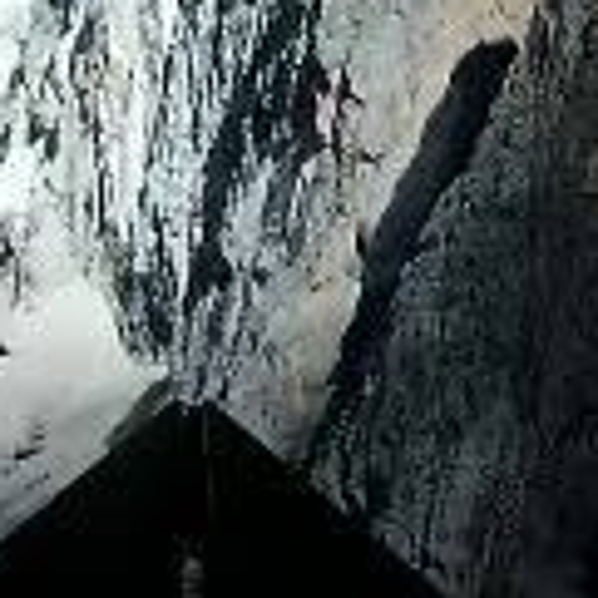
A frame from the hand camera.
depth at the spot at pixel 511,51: 45.8 cm
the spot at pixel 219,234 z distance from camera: 44.8 cm
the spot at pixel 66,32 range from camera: 40.9 cm
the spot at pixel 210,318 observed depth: 45.7 cm
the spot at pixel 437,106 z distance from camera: 45.7 cm
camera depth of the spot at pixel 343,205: 45.8 cm
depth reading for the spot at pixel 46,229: 42.9 cm
